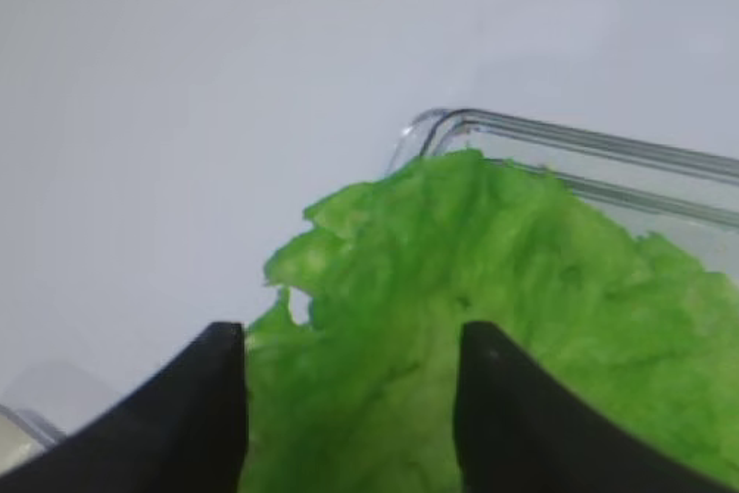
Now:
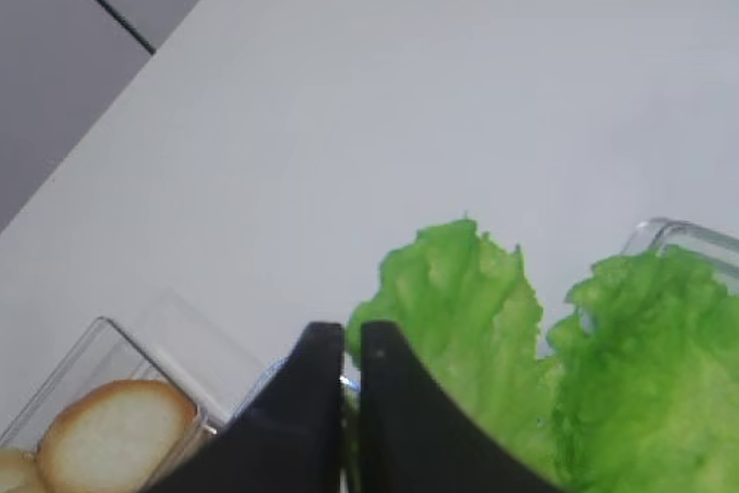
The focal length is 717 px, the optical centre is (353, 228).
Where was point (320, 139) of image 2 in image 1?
[41, 79]
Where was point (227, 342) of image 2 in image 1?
out of view
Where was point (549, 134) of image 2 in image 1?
[323, 25]
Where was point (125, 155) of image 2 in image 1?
out of view
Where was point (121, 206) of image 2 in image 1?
out of view
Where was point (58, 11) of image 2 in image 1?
out of view
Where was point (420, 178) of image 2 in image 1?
[164, 113]
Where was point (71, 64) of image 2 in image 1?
out of view
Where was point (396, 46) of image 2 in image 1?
out of view
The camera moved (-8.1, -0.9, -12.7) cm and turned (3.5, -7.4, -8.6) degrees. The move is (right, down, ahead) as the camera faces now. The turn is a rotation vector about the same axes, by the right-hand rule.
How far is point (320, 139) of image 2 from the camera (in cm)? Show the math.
Same point in image 1: (41, 79)
Lens distortion: small
Corrected for the turn = (41, 79) rotated by (-3.5, 7.4, 8.6) degrees = (169, 94)
Shift in x = 169 - 320 = -151 px
Pixels from centre = 169 - 353 = -184 px
Depth = (focal length * move right - pixels from centre * move ahead) / shift = (717 * (-8.1) - (-184) * (-12.7)) / (-151) = (-5807.7 - 2336.8) / (-151) = -8144.5 / (-151) = 53.9 cm
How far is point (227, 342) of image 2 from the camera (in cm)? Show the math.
Same point in image 1: out of view, so can't triangulate
Depth by eye: about 48.4 cm
